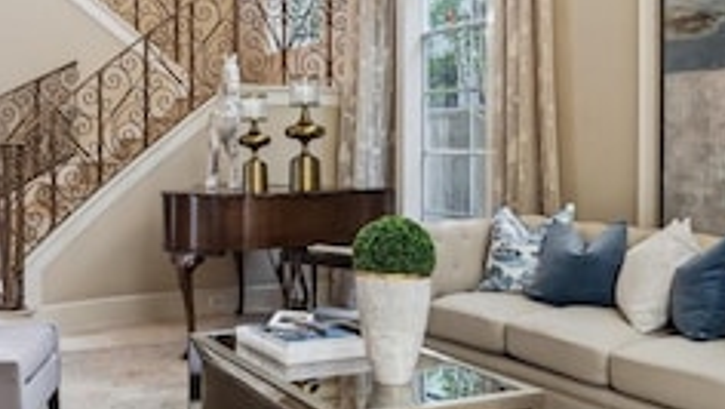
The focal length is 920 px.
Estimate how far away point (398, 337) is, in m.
2.684
